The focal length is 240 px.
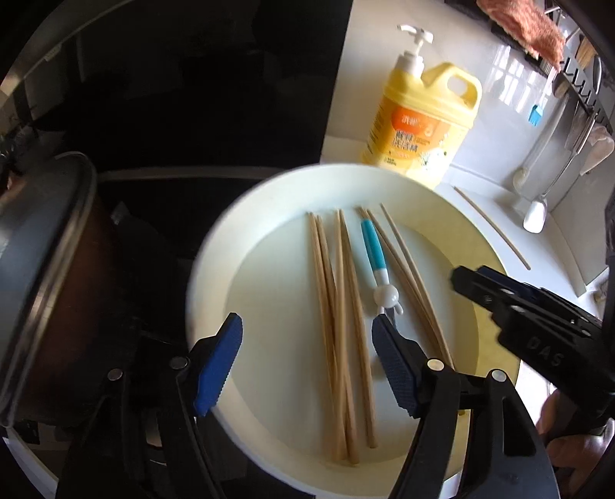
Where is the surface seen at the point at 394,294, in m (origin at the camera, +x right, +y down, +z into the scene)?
(0.076, 0.034, 0.197)

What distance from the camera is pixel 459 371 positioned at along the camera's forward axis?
0.177 metres

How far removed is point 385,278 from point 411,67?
245 millimetres

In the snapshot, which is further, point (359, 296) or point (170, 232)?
point (170, 232)

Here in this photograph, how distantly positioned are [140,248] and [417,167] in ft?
1.165

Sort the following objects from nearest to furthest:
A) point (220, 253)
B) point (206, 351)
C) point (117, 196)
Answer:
point (206, 351), point (220, 253), point (117, 196)

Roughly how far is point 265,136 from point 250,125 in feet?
0.085

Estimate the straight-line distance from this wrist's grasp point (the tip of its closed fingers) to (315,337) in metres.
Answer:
0.062

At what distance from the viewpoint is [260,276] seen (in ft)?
0.682

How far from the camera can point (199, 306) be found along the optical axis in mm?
135

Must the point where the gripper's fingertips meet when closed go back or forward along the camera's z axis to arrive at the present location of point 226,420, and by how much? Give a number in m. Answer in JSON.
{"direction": "back", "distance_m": 0.036}

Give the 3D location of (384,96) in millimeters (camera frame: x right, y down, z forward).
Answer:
(96, -201, 233)

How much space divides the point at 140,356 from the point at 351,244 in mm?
217

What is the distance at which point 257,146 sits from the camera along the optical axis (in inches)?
11.33

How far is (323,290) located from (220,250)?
9.4 centimetres

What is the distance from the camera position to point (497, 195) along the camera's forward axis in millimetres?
403

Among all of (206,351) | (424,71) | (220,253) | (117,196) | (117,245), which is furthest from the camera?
(117,196)

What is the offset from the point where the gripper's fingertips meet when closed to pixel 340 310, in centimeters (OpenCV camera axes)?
(2.8, 1.1, 6.3)

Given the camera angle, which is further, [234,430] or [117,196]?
[117,196]

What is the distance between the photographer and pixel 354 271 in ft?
0.725

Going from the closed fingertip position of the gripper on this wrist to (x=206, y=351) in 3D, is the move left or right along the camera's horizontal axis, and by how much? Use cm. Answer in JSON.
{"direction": "left", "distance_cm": 4.0}

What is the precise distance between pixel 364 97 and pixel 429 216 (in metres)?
0.209

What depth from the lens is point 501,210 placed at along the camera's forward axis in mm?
397

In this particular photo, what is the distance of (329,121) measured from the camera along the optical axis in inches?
13.04

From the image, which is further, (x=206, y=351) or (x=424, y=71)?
(x=424, y=71)

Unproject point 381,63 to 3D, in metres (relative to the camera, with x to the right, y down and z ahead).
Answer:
(0.107, -0.279, 0.241)

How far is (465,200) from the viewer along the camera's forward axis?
1.239ft
